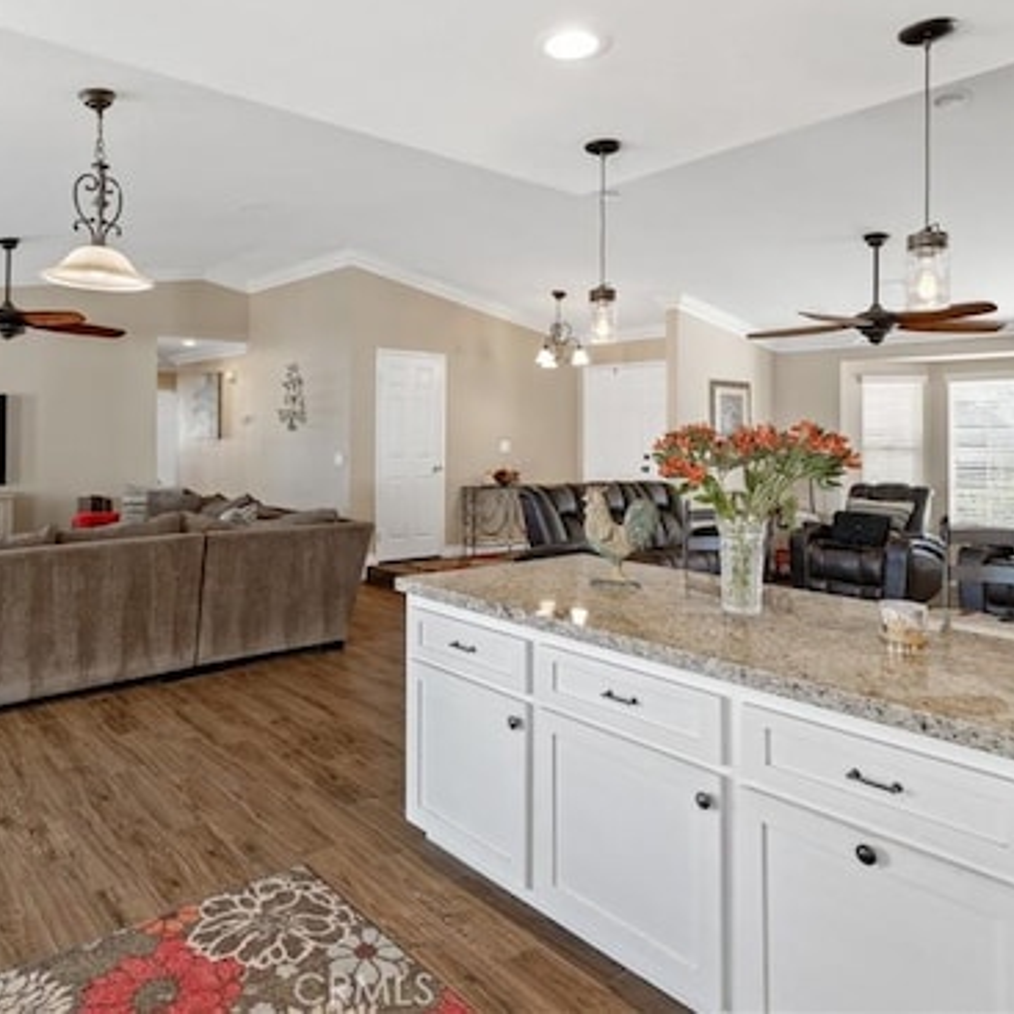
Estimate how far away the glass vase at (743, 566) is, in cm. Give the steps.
Edge pixels: (743, 517), (743, 615)
Real span ≈ 28.0 cm
Apparent span = 615 - 517 = 98 px
Focal length ≈ 800 px
Depth = focal length · real span / apparent span = 800 · 28.0 / 98 = 228.6 cm
